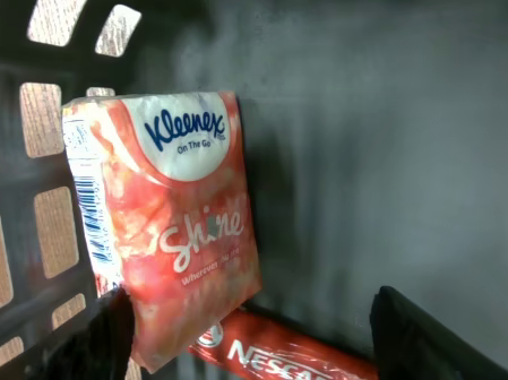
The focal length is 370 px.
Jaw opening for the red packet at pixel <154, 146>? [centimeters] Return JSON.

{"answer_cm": 5.2}

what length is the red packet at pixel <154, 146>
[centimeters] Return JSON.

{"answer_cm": 7.3}

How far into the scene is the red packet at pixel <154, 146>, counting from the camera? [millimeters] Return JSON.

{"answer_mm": 98}

